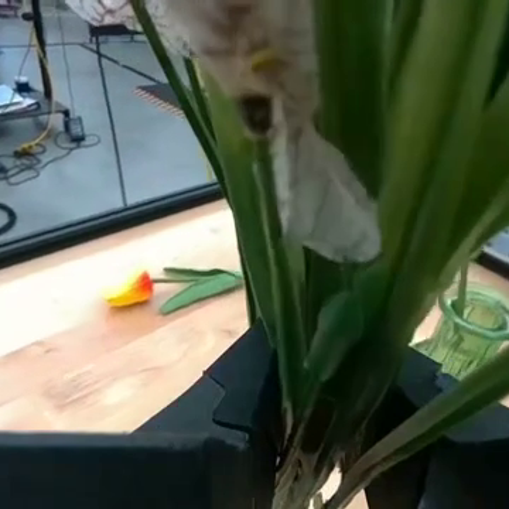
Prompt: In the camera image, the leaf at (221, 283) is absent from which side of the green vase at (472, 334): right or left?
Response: right

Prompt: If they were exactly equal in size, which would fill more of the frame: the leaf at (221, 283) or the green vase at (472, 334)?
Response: the green vase

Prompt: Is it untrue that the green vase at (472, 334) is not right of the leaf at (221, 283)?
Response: yes

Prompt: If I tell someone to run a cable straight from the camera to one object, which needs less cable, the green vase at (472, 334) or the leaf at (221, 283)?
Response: the green vase

